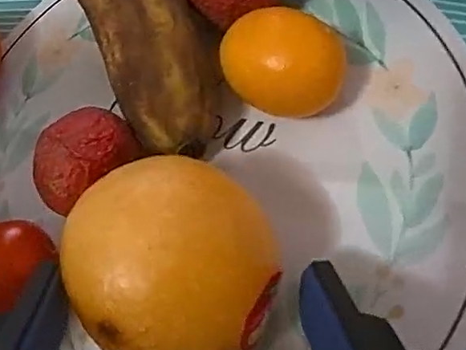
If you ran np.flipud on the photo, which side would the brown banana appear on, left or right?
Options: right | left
left
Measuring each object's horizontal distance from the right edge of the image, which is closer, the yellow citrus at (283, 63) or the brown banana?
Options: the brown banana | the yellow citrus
the yellow citrus
